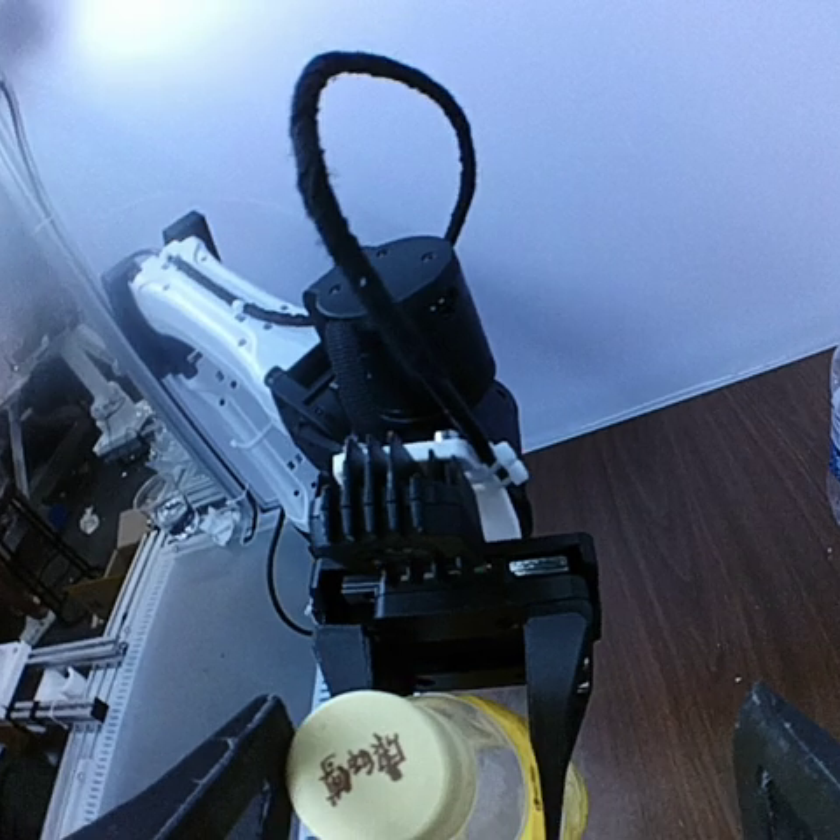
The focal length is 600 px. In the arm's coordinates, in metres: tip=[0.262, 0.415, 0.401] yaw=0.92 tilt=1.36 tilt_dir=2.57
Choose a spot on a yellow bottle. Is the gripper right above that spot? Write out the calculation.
Yellow bottle: pixel (382, 765)
Spot straight below the gripper: below the picture
Offset right in the picture ≈ -0.016 m
Offset up in the picture ≈ -0.010 m (measured parallel to the ground, though from here the point appears above the landing spot)
Picture right, in the arm's axes = (cos(yaw), sin(yaw)) = (cos(0.92), sin(0.92)) = (0.606, 0.796)
Picture up, in the arm's axes = (-sin(yaw), cos(yaw)) = (-0.796, 0.606)
Move = offset right · picture right + offset up · picture up = -0.016 · (0.606, 0.796) + (-0.010) · (-0.796, 0.606) = (-0.002, -0.019) m
Target = tip + move = (0.262, 0.415) + (-0.002, -0.019) = (0.260, 0.396) m
Distance to move = √((-0.002)² + (-0.019)²) = 0.019 m
Lined up (within 0.02 m)? 0.019 < 0.02, so yes
